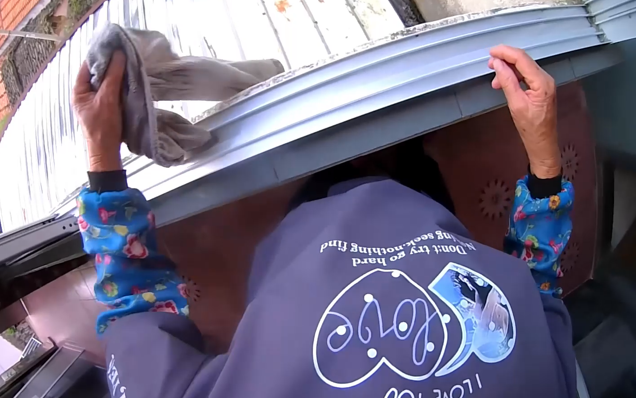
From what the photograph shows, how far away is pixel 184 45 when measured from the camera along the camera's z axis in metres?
1.394

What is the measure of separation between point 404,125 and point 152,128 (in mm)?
325

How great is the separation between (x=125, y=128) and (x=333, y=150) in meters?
0.276

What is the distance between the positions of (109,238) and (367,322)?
0.881 feet

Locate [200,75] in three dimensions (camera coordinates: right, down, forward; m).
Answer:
(-0.161, -0.176, 0.340)

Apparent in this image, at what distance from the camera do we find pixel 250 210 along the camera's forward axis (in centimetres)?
133.6

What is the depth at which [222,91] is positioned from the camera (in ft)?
1.256

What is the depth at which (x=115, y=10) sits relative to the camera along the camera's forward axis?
4.562 ft

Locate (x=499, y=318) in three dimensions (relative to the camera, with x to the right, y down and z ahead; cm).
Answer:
(13.7, 8.7, 15.8)

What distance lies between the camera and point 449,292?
17.8 cm

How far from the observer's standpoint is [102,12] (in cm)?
138.6

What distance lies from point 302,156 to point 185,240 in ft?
4.281

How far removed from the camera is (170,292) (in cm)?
27.8

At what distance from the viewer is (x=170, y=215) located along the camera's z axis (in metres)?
0.450

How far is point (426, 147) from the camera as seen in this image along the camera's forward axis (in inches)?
41.14

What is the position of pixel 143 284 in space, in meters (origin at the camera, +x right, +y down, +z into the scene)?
(-0.200, 0.105, 0.268)

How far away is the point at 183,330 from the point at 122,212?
0.486 ft
